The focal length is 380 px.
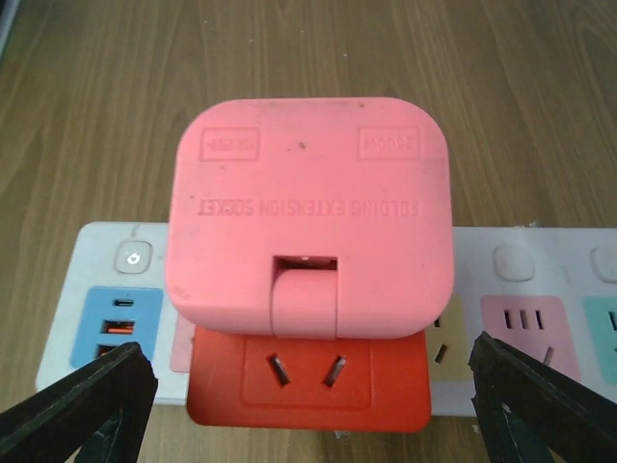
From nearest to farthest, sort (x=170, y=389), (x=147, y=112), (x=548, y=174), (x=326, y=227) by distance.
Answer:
(x=326, y=227), (x=170, y=389), (x=548, y=174), (x=147, y=112)

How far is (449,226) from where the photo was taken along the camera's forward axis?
3.28 inches

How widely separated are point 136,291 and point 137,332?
0.018 m

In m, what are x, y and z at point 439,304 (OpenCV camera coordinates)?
(0.027, 0.015, 0.080)

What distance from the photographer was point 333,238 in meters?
0.084

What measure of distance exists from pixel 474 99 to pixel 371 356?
205 mm

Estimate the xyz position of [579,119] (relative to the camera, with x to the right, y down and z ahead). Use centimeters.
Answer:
(16.4, -6.9, 22.7)

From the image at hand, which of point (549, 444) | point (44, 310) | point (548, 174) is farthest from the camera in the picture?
point (548, 174)

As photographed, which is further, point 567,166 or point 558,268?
point 567,166

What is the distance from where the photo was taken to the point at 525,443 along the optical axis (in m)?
0.079

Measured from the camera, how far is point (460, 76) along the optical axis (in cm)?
24.4

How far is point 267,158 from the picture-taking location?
0.090 metres

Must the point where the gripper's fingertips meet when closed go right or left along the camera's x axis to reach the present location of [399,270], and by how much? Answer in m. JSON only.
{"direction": "right", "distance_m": 0.019}

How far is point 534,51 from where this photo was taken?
250 mm

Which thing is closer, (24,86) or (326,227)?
(326,227)

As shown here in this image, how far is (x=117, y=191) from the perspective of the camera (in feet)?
0.717

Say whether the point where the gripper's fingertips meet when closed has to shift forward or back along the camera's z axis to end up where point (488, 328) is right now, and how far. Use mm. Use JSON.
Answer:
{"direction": "forward", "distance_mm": 56}

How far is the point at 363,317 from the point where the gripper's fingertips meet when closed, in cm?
2.4

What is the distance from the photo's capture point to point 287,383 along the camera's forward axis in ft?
0.299

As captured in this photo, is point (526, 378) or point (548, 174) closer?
point (526, 378)

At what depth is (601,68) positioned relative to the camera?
243mm

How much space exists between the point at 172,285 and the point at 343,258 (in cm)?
3.9

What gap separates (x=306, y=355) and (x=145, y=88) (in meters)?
0.230

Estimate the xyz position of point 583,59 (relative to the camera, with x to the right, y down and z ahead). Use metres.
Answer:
(0.180, -0.114, 0.246)

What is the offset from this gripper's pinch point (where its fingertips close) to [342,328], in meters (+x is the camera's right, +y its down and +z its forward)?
(0.007, -0.012, -0.013)

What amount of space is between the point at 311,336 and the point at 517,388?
0.141 feet

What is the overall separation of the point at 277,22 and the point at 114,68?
11.9 cm
